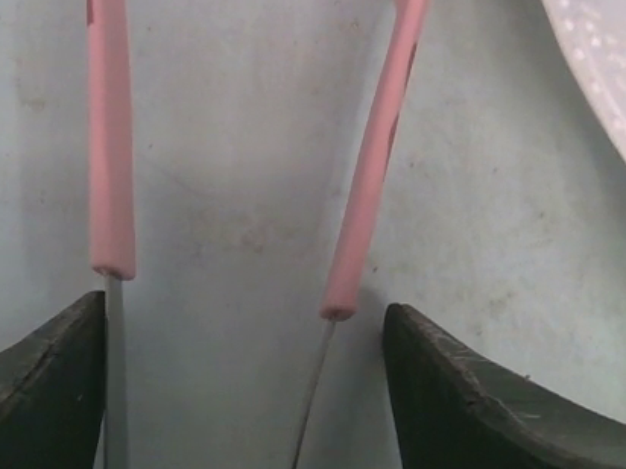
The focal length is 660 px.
Input: camera to the spot at (5, 369) longer than camera to the spot at (607, 157)?
Output: No
Input: Could you estimate how far the spot at (193, 15) is from the camera? [m]
Output: 0.18 m
Input: how far is the spot at (66, 366) from the spot at (252, 416) in real life
[m]
Output: 0.05 m
Input: If you measured from the camera, would the spot at (66, 366) or the spot at (608, 120) be closer?
Output: The spot at (66, 366)
Input: what depth is the spot at (225, 354) at
[m]
Output: 0.15 m
Input: Is the separation between the spot at (252, 416) and the camera under 0.4 m?
Output: Yes
